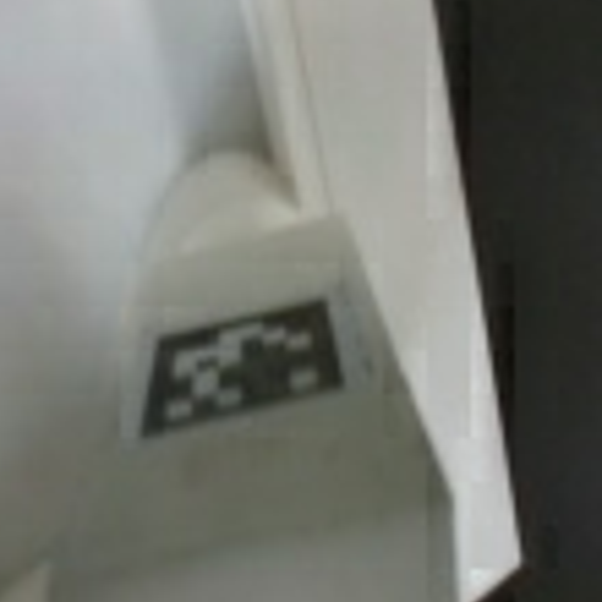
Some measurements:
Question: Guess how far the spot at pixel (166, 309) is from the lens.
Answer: roughly 10.5 cm

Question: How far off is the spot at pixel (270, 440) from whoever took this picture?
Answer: roughly 7.2 cm

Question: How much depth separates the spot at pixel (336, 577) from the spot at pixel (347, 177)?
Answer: roughly 6.7 cm

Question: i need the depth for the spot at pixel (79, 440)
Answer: roughly 15.9 cm

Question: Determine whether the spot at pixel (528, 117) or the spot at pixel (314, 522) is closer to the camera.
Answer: the spot at pixel (314, 522)

